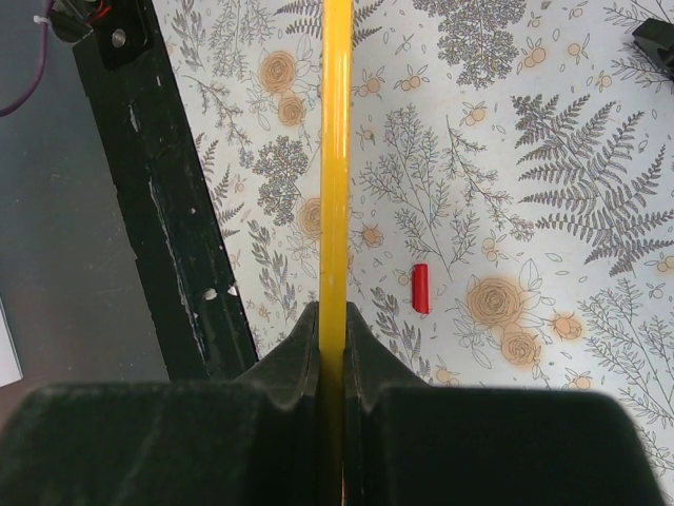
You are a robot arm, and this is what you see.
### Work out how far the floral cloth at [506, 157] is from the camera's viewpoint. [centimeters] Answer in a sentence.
From where the picture was taken, the floral cloth at [506, 157] is about 32.8 centimeters away.

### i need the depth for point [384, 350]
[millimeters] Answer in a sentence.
In camera coordinates, point [384, 350] has a depth of 98 millimeters.

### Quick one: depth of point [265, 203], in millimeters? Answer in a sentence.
The z-distance from the camera to point [265, 203] is 408 millimeters.

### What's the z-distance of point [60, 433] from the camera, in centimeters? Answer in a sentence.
Looking through the camera, point [60, 433] is about 3.2 centimeters away.

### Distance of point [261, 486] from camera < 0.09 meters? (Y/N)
Y

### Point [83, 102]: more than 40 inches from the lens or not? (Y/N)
N

